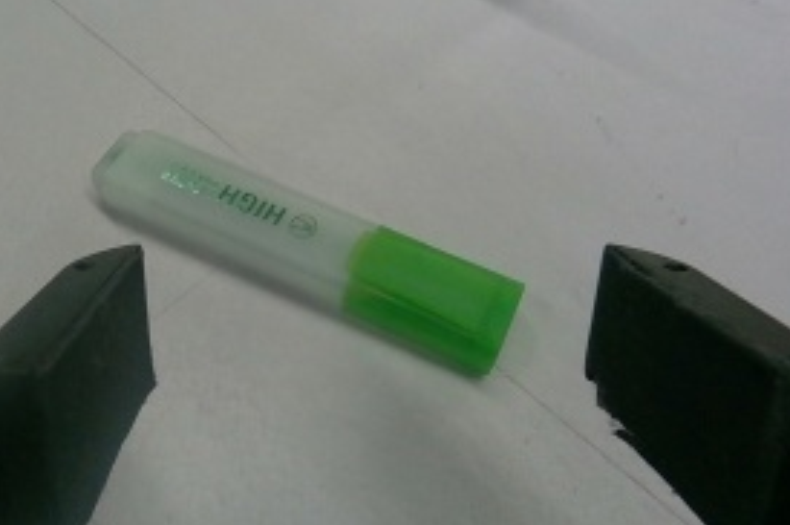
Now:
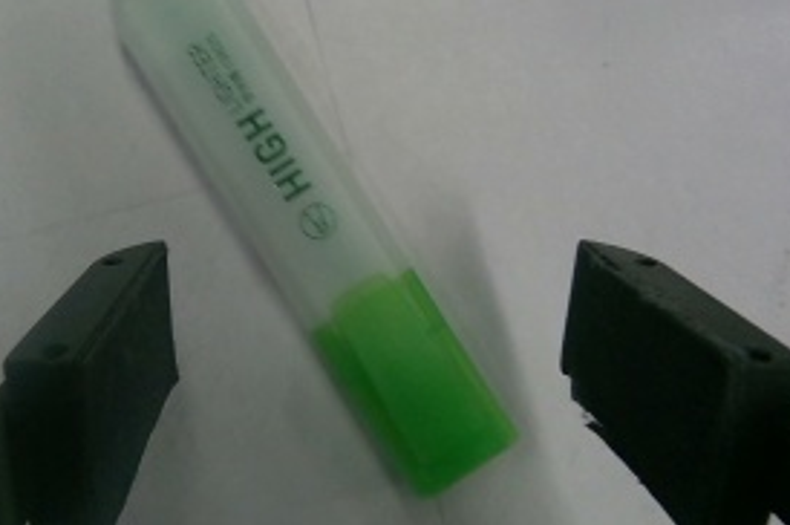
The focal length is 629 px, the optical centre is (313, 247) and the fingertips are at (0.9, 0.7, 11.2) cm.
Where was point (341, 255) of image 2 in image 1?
[333, 238]
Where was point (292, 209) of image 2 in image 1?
[281, 227]
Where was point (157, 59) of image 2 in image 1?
[141, 192]
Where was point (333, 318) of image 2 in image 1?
[352, 277]
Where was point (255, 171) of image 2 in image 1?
[243, 219]
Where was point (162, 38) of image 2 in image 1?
[140, 180]
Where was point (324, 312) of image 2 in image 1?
[341, 277]
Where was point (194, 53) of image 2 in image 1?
[167, 177]
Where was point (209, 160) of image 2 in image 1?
[205, 230]
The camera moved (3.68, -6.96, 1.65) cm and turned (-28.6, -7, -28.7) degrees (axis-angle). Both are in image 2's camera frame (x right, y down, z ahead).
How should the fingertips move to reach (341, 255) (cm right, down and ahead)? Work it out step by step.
In image 1: (333, 238)
Lens distortion: small
With the camera's turn undone = (333, 238) rotated by (28.6, 7, 28.7) degrees = (506, -60)
Parallax in y = -60 - 255 = -315 px
Pixels from centre = -60 - 247 = -307 px
Depth = (focal length * move down - pixels from centre * move ahead) / parallax = (629 * (-6.96) - (-307) * 1.65) / (-315) = (-4377.84 - (-506.55)) / (-315) = -3871.29 / (-315) = 12.3 cm
Right of the camera = (x - centre x) * depth / focal length = (341 - 313) * 12.3 / 629 = 0.5 cm
Down from the camera = (y - centre y) * depth / focal length = (255 - 247) * 12.3 / 629 = 0.2 cm
From the fingertips = (right, down, depth) - fingertips = (0.5, 0.2, 12.3) - (0.9, 0.7, 11.2) = (-0.4, -0.5, 1.1) cm
Is that point where the fingertips would close? maybe
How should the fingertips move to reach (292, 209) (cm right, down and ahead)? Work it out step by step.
In image 1: (281, 227)
Lens distortion: small
With the camera's turn undone = (281, 227) rotated by (28.6, 7, 28.7) degrees = (460, -103)
Parallax in y = -103 - 209 = -312 px
Pixels from centre = -103 - 247 = -350 px
Depth = (focal length * move down - pixels from centre * move ahead) / parallax = (629 * (-6.96) - (-350) * 1.65) / (-312) = (-4377.84 - (-577.5)) / (-312) = -3800.34 / (-312) = 12.2 cm
Right of the camera = (x - centre x) * depth / focal length = (292 - 313) * 12.2 / 629 = -0.4 cm
Down from the camera = (y - centre y) * depth / focal length = (209 - 247) * 12.2 / 629 = -0.7 cm
From the fingertips = (right, down, depth) - fingertips = (-0.4, -0.7, 12.2) - (0.9, 0.7, 11.2) = (-1.3, -1.4, 1.0) cm
Is that point where the fingertips would close? maybe
